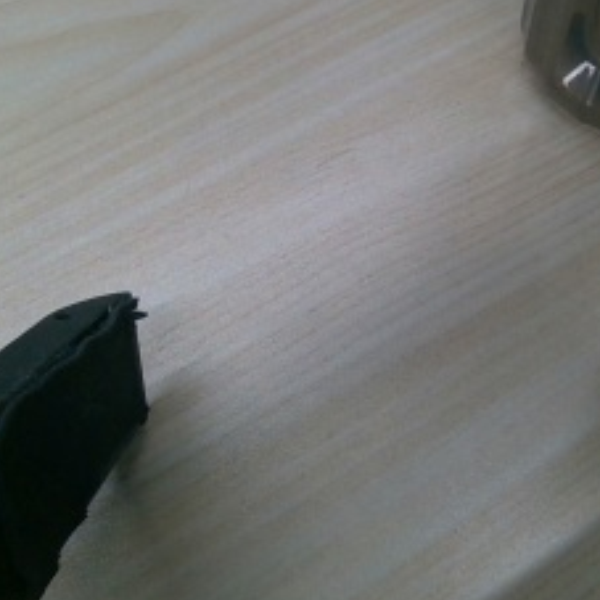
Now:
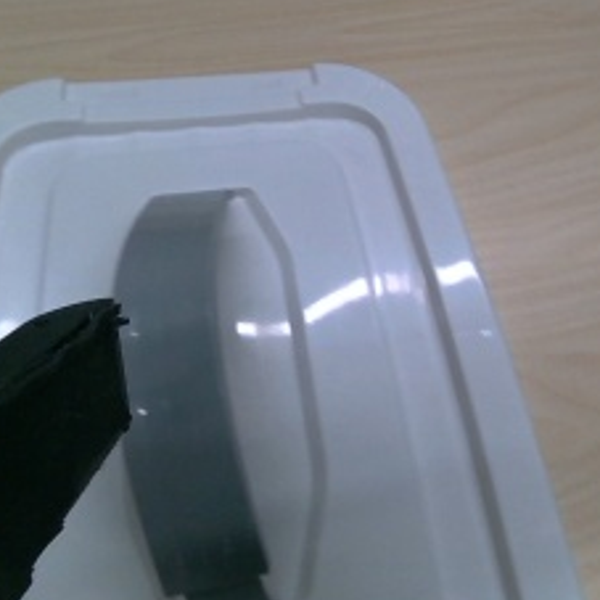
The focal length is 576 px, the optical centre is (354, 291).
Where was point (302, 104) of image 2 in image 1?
out of view
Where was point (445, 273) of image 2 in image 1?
out of view
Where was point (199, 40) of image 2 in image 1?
out of view
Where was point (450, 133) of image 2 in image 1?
out of view
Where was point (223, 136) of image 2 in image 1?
out of view
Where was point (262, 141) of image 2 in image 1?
out of view
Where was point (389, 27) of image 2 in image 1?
out of view
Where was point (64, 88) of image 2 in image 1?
out of view
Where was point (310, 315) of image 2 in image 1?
out of view
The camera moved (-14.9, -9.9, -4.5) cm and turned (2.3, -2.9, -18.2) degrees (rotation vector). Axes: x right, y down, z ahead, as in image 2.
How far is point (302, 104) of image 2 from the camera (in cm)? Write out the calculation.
Same point in image 1: out of view, so can't triangulate
Estimated depth ≈ 21.6 cm
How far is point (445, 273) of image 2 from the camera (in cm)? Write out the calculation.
Same point in image 1: out of view, so can't triangulate
Estimated depth ≈ 18.9 cm
